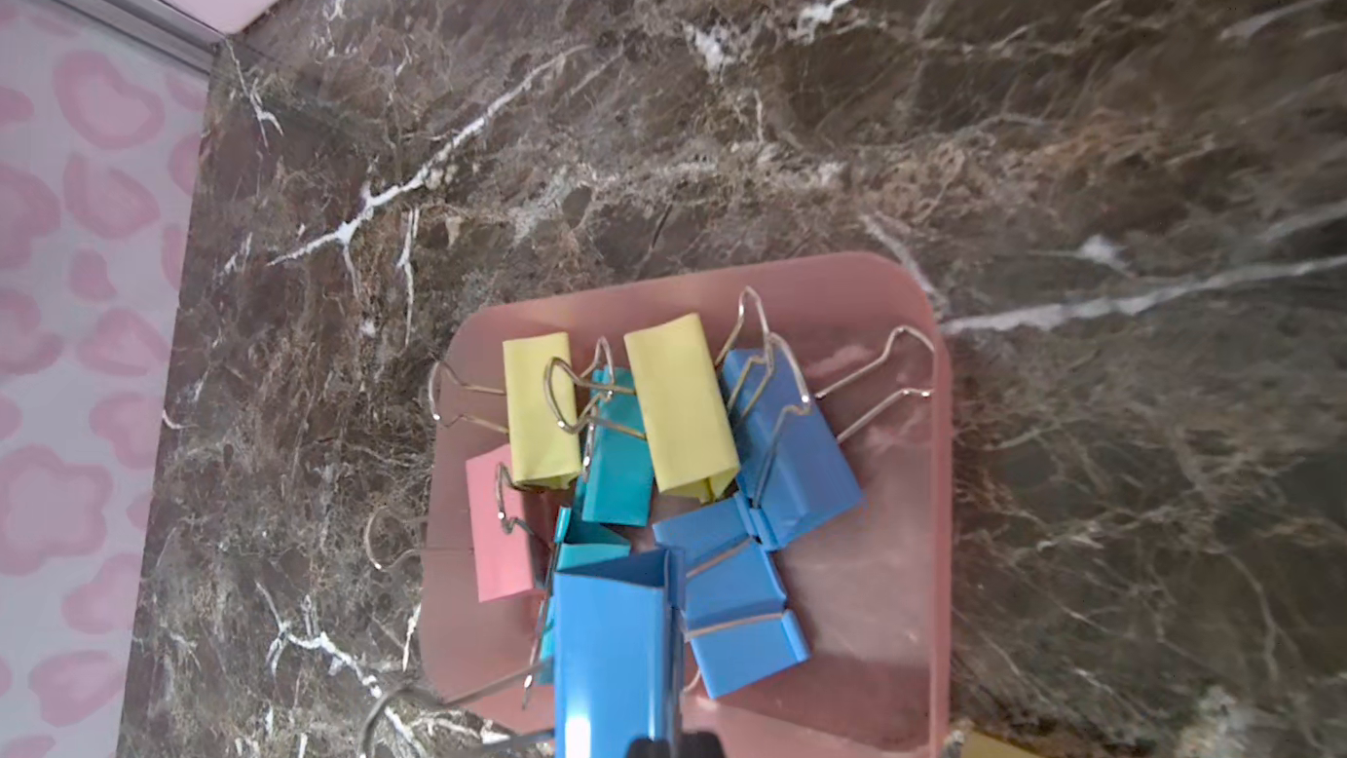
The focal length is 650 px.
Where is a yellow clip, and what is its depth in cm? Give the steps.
Pixel: (673, 373)
Endpoints: (643, 422), (722, 401)
Span in the image = √((722 - 643)² + (422 - 401)²) = 82 px
Actual span ≈ 2.5 cm
Distance = focal length · actual span / span in the image = 650 · 2.5 / 82 = 19.8 cm
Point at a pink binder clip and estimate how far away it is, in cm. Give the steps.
Pixel: (505, 511)
Endpoints: (470, 525), (546, 517)
Span in the image = √((546 - 470)² + (525 - 517)²) = 76 px
Actual span ≈ 2.8 cm
Distance = focal length · actual span / span in the image = 650 · 2.8 / 76 = 23.9 cm
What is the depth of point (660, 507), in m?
0.233
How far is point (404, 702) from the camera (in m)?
0.308
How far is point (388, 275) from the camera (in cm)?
36.2
